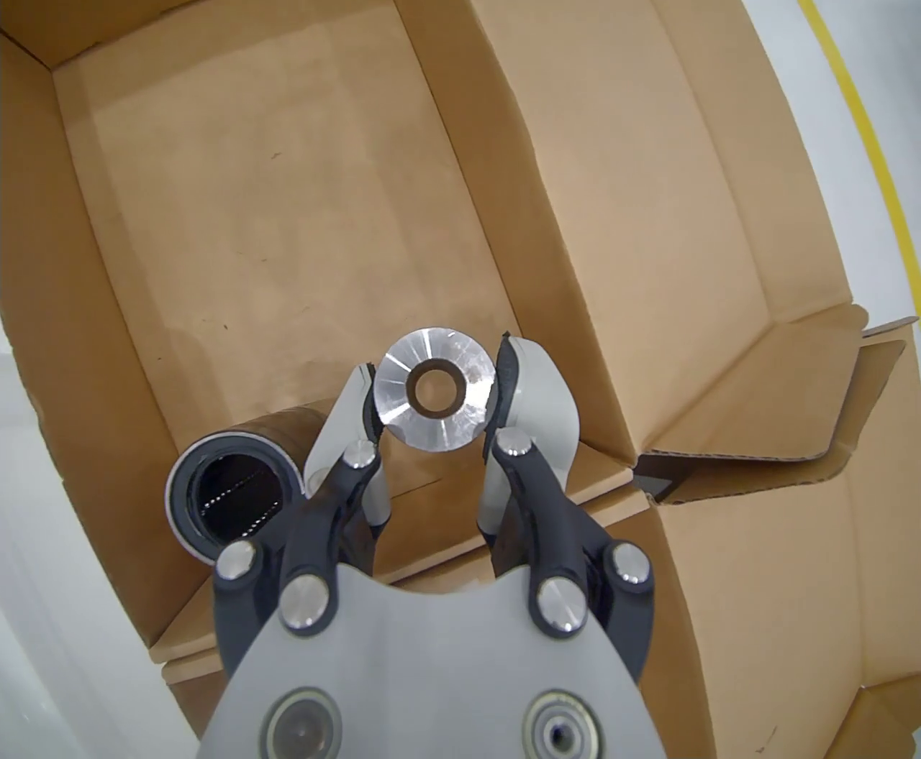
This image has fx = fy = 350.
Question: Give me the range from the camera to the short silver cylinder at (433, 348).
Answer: Around 109 millimeters

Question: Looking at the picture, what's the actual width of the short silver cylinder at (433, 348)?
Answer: Around 37 millimeters

